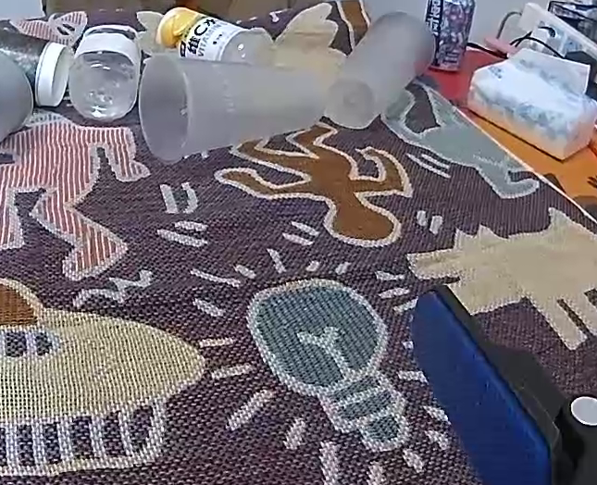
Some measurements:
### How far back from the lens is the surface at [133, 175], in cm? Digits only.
42.8

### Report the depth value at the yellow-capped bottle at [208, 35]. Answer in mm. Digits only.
561

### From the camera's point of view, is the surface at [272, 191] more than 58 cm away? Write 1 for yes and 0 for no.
0

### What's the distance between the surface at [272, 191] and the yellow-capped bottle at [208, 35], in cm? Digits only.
22.7

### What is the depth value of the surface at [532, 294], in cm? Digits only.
38.0

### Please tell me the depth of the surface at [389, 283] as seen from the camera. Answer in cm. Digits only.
37.3

